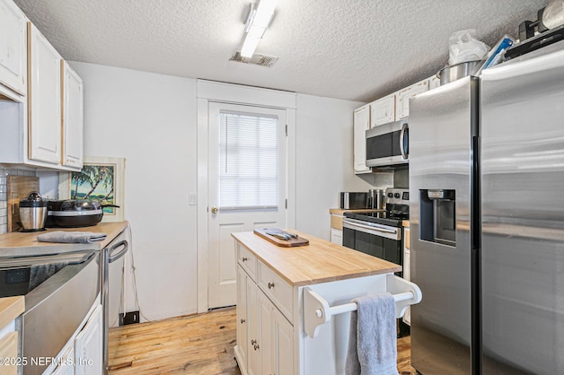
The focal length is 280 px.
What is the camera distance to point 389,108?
2808mm

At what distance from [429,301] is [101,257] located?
2.01 metres

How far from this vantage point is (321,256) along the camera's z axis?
1.38 m

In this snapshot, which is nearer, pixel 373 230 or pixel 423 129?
pixel 423 129

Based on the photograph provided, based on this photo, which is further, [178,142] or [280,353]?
[178,142]

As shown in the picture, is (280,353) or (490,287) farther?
(490,287)

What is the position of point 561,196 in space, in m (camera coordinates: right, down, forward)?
(1.18, 0.04, 1.16)

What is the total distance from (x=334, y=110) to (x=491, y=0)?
6.15 feet

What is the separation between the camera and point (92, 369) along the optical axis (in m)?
1.23

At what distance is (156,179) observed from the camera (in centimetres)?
263

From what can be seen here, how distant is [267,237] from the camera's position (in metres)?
1.76

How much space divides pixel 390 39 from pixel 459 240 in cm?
147

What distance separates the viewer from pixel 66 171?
2346mm

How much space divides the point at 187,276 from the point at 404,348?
2.02 metres

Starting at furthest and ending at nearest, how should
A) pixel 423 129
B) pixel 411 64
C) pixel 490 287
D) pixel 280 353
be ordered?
pixel 411 64, pixel 423 129, pixel 490 287, pixel 280 353

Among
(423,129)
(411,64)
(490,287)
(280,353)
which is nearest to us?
(280,353)

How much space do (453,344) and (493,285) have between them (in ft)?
1.48

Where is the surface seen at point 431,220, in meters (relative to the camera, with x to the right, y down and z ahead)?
(0.98, 0.21, 1.80)

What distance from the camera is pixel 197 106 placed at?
2.77 m

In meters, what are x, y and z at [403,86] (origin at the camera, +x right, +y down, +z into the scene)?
(1.30, -1.08, 2.95)

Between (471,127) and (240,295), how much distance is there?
171 centimetres

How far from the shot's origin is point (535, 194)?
1247mm

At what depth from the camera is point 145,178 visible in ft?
8.50
